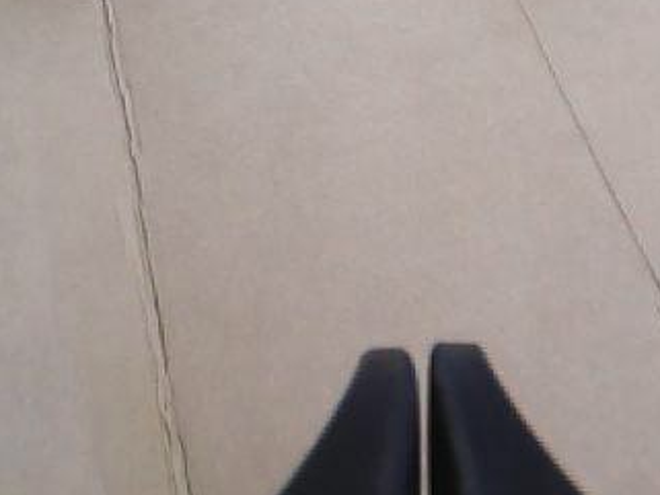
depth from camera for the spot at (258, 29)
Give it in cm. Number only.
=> 42.6
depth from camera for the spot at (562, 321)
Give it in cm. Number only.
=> 35.7
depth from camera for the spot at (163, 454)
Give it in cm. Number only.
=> 33.6
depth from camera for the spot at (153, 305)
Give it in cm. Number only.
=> 36.3
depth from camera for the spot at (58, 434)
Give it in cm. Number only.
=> 32.3
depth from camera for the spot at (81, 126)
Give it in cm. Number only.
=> 39.9
